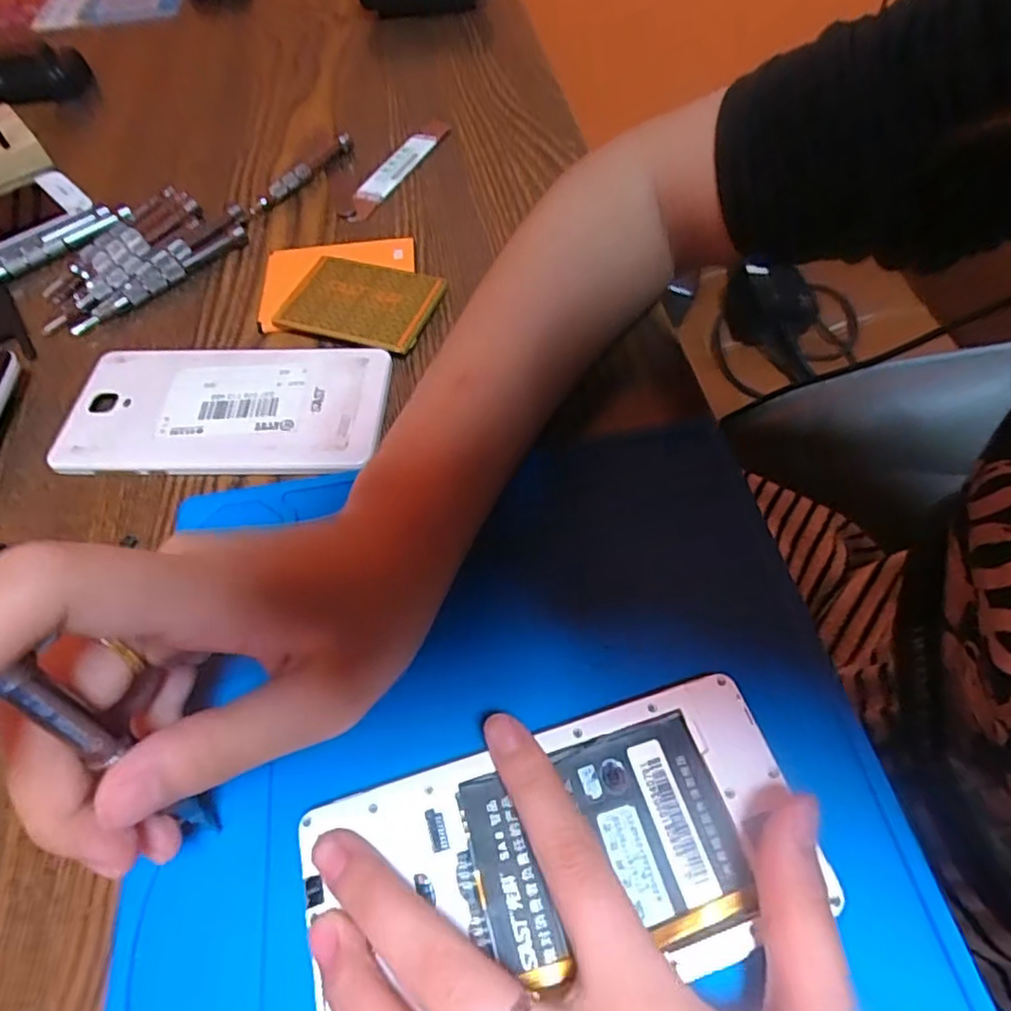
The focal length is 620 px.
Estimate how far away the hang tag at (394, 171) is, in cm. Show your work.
Endpoints: (442, 123), (353, 215)
Physical span ≈ 8.2 cm
Span in pixels = √((442 − 353)² + (215 − 123)²) = 128 px
Depth = focal length × physical span / span in pixels = 620 × 8.2 / 128 = 39.7 cm
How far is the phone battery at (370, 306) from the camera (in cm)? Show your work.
Endpoints: (293, 291), (429, 320)
Physical span ≈ 7.1 cm
Span in pixels = √((429 − 293)² + (320 − 291)²) = 139 px
Depth = focal length × physical span / span in pixels = 620 × 7.1 / 139 = 31.7 cm
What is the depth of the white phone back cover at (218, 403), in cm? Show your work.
Endpoints: (70, 410), (385, 410)
Physical span ≈ 14.4 cm
Span in pixels = 385 − 70 = 315 px
Depth = focal length × physical span / span in pixels = 620 × 14.4 / 315 = 28.3 cm
